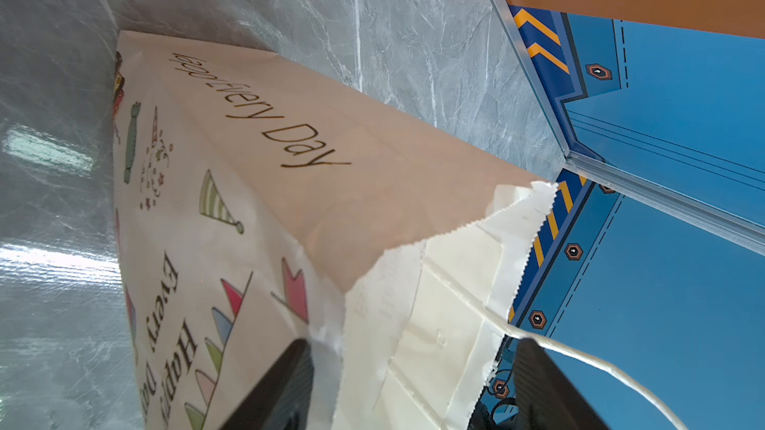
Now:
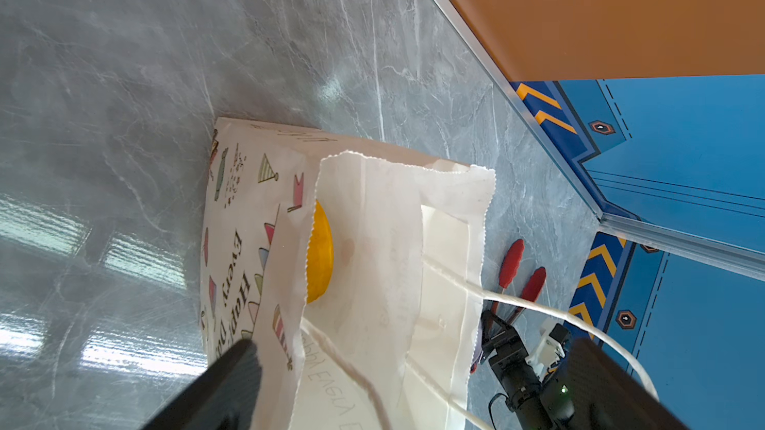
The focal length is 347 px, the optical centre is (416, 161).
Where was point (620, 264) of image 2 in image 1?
[577, 201]
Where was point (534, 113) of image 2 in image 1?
[528, 45]
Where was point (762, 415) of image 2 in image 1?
[672, 338]
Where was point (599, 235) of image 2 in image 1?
[562, 172]
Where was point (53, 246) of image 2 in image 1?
out of view
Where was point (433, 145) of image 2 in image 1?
[417, 79]
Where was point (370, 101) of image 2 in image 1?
[345, 18]
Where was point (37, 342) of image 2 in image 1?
out of view
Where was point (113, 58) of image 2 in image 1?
out of view
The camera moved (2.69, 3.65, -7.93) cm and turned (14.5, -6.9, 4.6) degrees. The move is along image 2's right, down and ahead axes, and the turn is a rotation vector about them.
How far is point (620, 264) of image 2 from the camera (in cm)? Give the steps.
Match in image 1: (577, 201)
Lens distortion: small
Corrected for the turn = (577, 201) rotated by (-14.5, 6.9, -4.6) degrees = (650, 284)
Parallax in x = 650 - 620 = 30 px
Pixels from centre = 650 - 416 = 234 px
Depth = (focal length × move right - pixels from centre × move ahead) / parallax = (347 × 2.69 - 234 × (-7.93)) / 30 = (933.43 - (-1855.62)) / 30 = 2789.05 / 30 = 93.0 cm
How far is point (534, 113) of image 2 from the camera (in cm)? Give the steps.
Match in image 1: (528, 45)
Lens distortion: small
Corrected for the turn = (528, 45) rotated by (-14.5, 6.9, -4.6) degrees = (563, 124)
Parallax in x = 563 - 534 = 29 px
Pixels from centre = 563 - 416 = 147 px
Depth = (focal length × move right - pixels from centre × move ahead) / parallax = (347 × 2.69 - 147 × (-7.93)) / 29 = (933.43 - (-1165.71)) / 29 = 2099.14 / 29 = 72.4 cm
